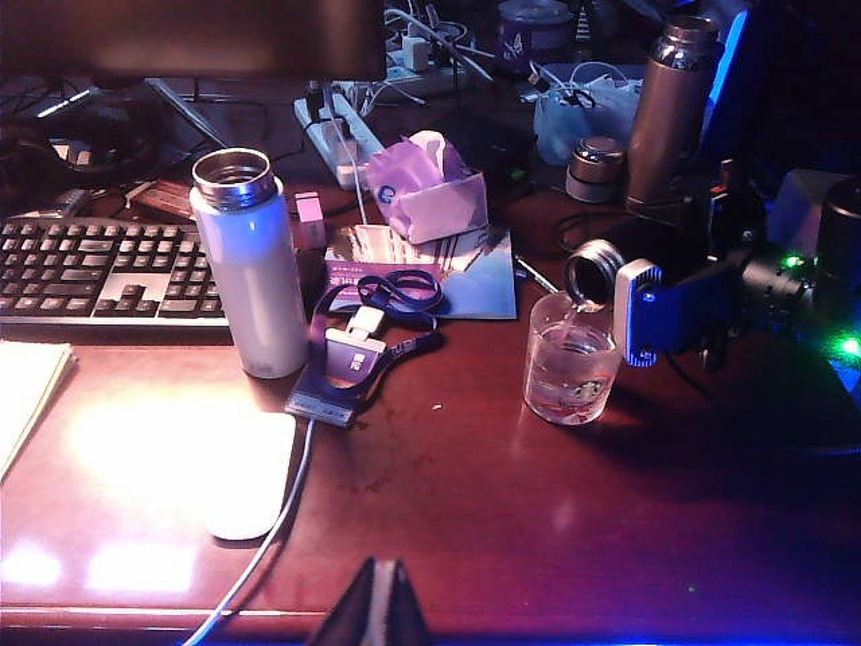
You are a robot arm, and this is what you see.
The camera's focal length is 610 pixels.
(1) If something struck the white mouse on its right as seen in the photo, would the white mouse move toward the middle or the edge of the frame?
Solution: the edge
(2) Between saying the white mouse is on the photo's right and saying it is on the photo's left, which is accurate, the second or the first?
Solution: the second
